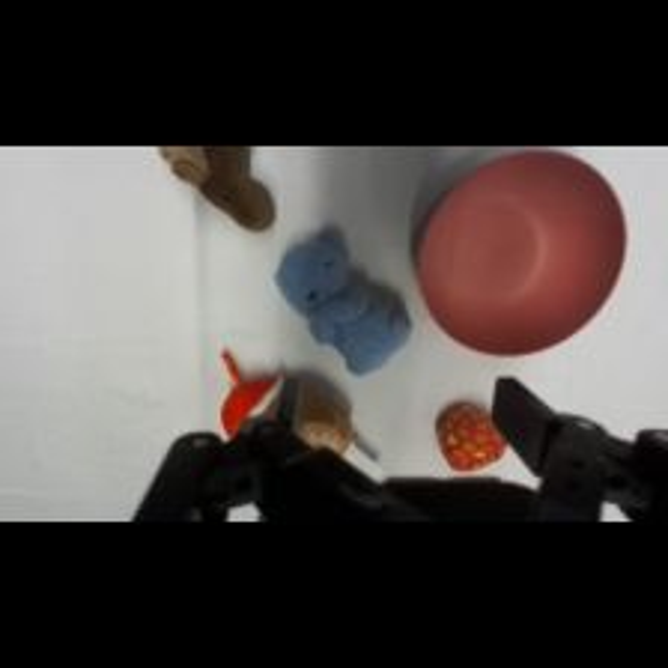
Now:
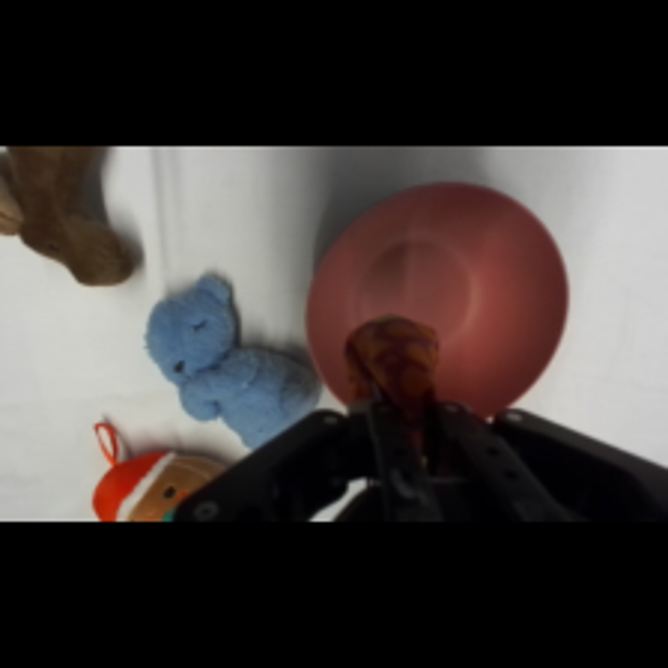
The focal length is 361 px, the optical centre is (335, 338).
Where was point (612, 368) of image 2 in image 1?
[652, 320]
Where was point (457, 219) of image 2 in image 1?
[537, 185]
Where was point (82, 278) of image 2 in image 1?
[244, 222]
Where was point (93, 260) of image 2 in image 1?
[257, 207]
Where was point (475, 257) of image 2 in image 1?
[546, 220]
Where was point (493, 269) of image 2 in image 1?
[561, 229]
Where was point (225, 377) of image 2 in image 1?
[349, 303]
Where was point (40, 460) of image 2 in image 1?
[166, 384]
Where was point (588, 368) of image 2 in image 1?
[632, 319]
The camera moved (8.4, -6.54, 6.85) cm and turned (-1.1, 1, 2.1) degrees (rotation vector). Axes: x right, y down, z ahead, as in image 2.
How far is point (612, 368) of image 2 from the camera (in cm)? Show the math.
Match in image 1: (652, 320)
Lens distortion: small
With the camera's turn undone = (652, 320) rotated by (1.1, -1, -2.1) degrees = (640, 302)
Parallax in y = 302 - 368 = -66 px
Pixels from centre = 302 - 338 = -36 px
Depth = (focal length * move down - pixels from centre * move ahead) / parallax = (361 * (-6.54) - (-36) * 6.85) / (-66) = (-2360.94 - (-246.6)) / (-66) = -2114.34 / (-66) = 32.0 cm
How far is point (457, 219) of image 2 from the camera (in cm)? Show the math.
Match in image 1: (537, 185)
Lens distortion: small
With the camera's turn undone = (537, 185) rotated by (1.1, -1, -2.1) degrees = (525, 171)
Parallax in x = 525 - 457 = 68 px
Pixels from centre = 525 - 335 = 190 px
Depth = (focal length * move right - pixels from centre * move ahead) / parallax = (361 * 8.4 - 190 * 6.85) / 68 = (3032.4 - 1301.5) / 68 = 1730.9 / 68 = 25.5 cm
